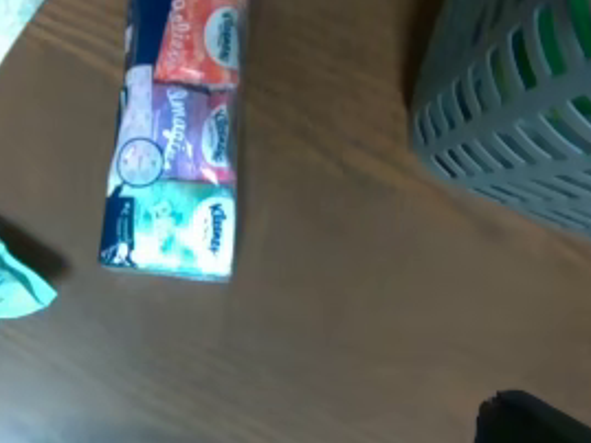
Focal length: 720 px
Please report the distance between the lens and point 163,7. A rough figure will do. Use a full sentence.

Relative to the camera, point 163,7 sits at a depth of 39 centimeters.

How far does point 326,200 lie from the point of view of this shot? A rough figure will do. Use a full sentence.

Point 326,200 has a depth from the camera of 47 centimeters.

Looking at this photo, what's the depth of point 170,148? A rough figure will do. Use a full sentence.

From where the picture was taken, point 170,148 is about 39 centimeters away.

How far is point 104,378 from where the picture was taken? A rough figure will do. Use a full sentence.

The depth at point 104,378 is 43 centimeters.

